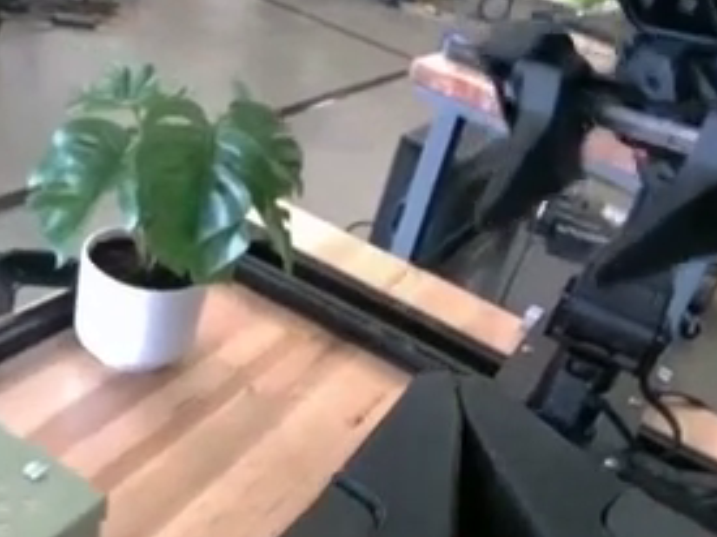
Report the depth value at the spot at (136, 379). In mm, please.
Its depth is about 639 mm.
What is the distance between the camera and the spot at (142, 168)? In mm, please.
That's 513 mm.
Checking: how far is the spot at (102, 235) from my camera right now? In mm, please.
The depth is 637 mm.
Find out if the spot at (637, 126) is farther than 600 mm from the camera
no
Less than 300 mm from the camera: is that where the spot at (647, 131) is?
no
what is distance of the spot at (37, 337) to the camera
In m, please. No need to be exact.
Close to 0.65 m.
